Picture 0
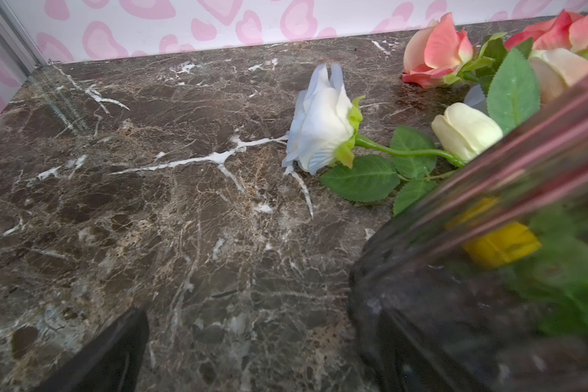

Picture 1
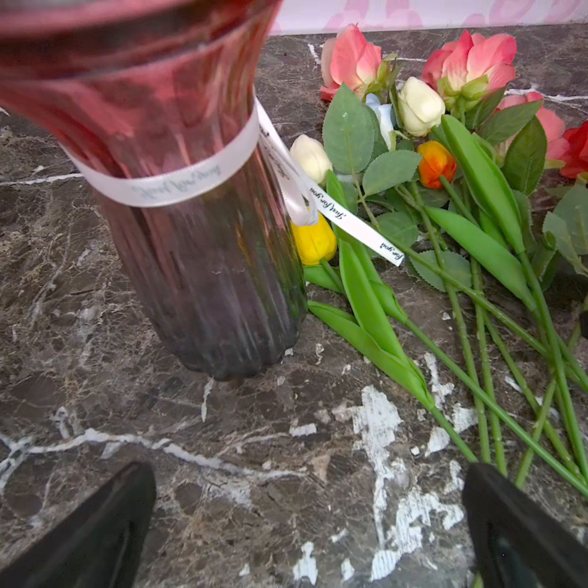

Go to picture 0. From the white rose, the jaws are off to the left as seen in the photo.
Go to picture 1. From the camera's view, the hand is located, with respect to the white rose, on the left.
